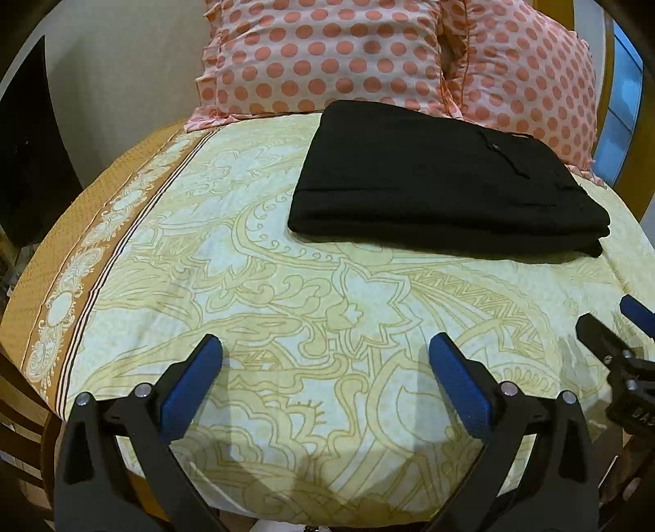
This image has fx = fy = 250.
Operator: Need the farther of the spot at (x=243, y=435) and the spot at (x=453, y=196) from the camera.
Robot: Of the spot at (x=243, y=435) and the spot at (x=453, y=196), the camera is farther from the spot at (x=453, y=196).
Operator: distance camera the spot at (x=338, y=424)
Robot: The camera's distance to the spot at (x=338, y=424) comes out to 0.090 meters.
Operator: is the camera less than 0.2 meters away from the spot at (x=138, y=300)
Robot: yes
Operator: What's the camera's distance to the spot at (x=122, y=309)?
Robot: In camera coordinates, the spot at (x=122, y=309) has a depth of 0.121 meters.
